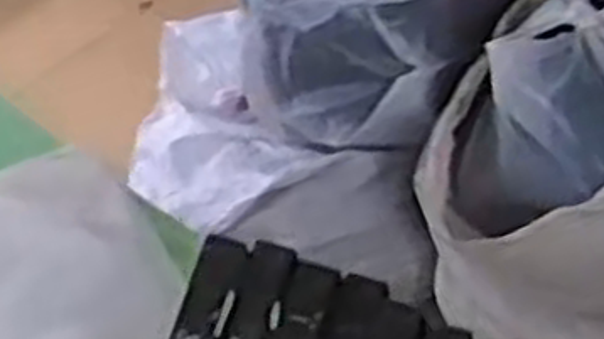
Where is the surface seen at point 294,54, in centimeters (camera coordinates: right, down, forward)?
(-1.1, -18.0, 187.2)

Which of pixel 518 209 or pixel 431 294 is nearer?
pixel 518 209

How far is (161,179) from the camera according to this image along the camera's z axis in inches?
85.72

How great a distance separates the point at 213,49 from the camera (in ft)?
7.720

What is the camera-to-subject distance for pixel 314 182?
77.21 inches

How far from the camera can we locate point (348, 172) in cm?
193.1

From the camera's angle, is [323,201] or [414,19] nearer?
[414,19]

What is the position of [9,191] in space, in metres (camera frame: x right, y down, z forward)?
(-0.294, 0.023, 1.200)

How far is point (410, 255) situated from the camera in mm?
1961

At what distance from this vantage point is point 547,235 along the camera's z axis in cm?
160.7

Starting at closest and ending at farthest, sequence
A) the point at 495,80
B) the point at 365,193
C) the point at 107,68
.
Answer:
the point at 495,80
the point at 365,193
the point at 107,68

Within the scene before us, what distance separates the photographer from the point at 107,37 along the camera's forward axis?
2.774 m

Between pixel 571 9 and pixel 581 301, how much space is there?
434 mm

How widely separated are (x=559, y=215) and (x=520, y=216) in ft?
0.355

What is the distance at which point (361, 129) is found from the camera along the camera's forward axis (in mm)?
1870

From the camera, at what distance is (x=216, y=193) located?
6.675 feet

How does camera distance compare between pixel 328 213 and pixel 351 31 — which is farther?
pixel 328 213

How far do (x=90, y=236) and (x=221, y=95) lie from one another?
3.803 ft

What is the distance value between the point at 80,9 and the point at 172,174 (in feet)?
2.656

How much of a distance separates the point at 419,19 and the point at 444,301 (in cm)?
44.7

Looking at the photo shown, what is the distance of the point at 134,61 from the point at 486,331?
1.222m

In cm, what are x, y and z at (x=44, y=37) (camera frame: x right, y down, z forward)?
(-58.9, -30.0, 275.9)

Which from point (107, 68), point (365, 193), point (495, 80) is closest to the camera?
point (495, 80)
